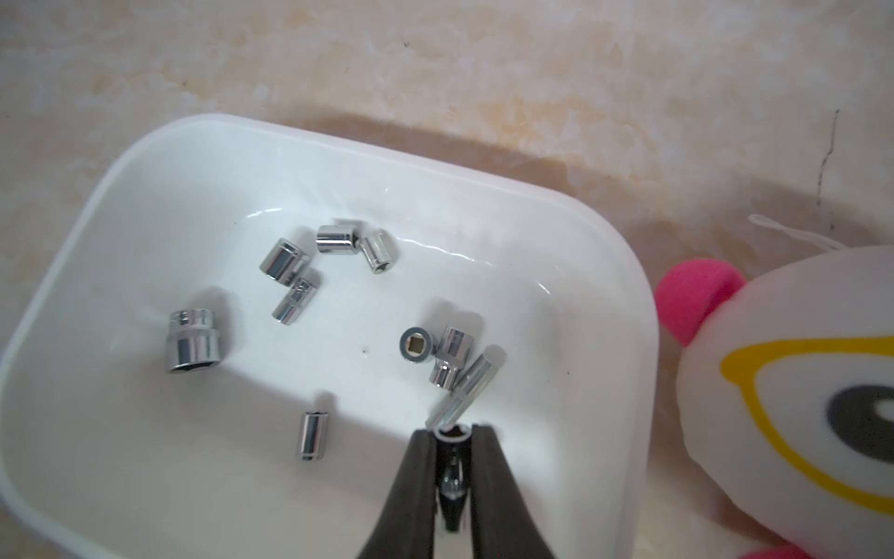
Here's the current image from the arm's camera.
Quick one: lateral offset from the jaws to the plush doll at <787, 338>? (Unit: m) 0.117 m right
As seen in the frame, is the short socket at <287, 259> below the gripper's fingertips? no
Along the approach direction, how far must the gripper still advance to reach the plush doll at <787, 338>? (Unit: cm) 2.6 cm
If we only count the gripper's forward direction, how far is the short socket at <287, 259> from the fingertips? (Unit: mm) 104 mm
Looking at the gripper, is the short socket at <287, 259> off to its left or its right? left
